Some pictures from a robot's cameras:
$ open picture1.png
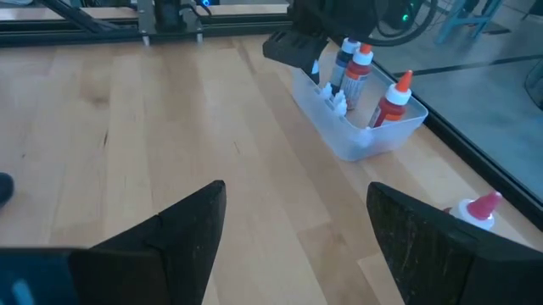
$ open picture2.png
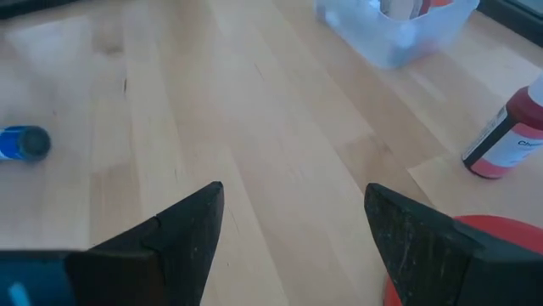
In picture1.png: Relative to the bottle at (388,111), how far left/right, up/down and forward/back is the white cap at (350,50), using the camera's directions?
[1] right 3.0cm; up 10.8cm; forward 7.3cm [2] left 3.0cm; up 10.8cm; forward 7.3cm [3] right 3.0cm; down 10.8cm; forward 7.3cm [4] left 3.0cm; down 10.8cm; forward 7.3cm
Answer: [2] left 3.0cm; up 10.8cm; forward 7.3cm
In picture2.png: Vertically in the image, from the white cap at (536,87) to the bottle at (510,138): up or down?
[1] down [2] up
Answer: [1] down
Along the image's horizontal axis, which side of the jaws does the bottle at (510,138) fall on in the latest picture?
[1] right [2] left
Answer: [1] right
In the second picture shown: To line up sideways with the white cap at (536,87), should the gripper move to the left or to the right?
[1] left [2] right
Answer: [2] right
